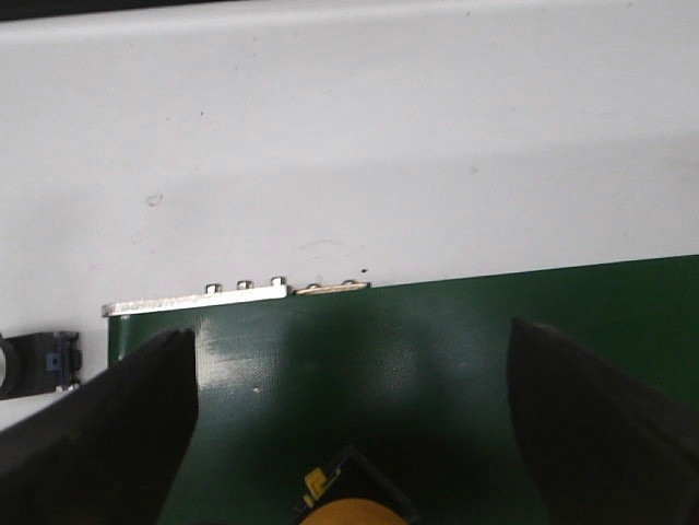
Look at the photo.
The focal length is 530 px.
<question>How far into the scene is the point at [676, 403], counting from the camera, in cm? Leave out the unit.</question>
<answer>7.8</answer>
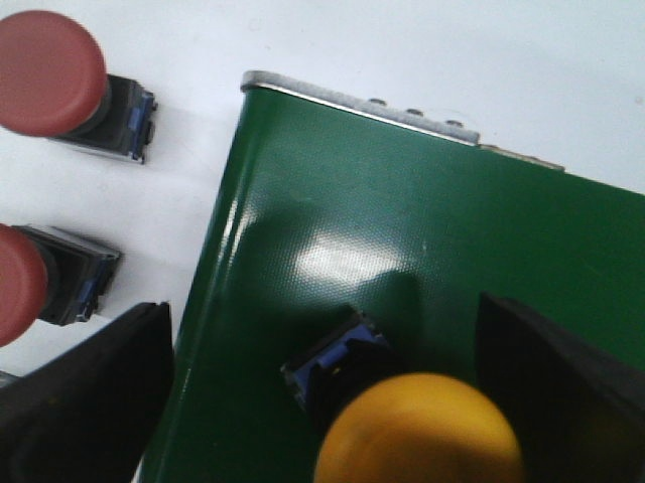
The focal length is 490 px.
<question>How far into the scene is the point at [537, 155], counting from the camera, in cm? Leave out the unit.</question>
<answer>24.4</answer>
